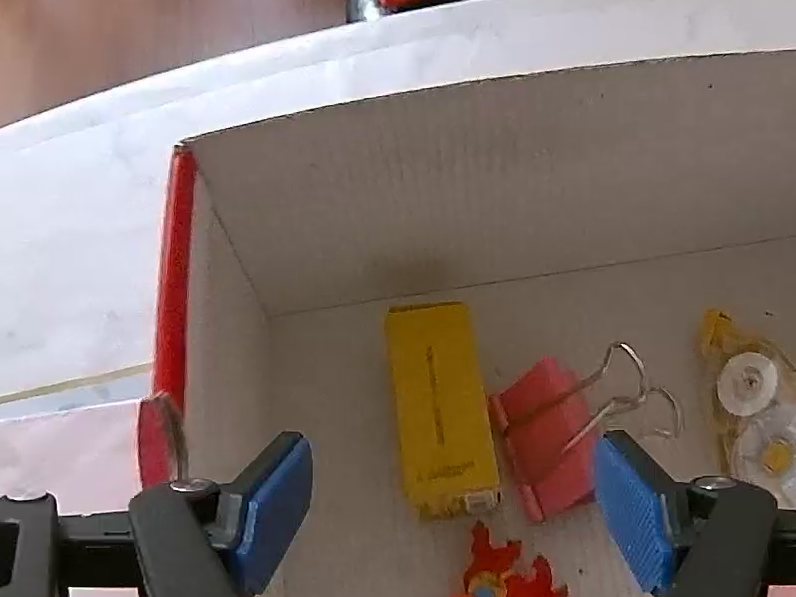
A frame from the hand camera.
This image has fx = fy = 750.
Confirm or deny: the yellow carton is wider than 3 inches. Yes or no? no
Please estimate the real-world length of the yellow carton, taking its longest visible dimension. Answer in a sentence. At its longest, the yellow carton measures roughly 2.9 inches.
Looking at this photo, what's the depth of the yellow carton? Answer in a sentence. The yellow carton has a depth from the camera of 9.6 inches.
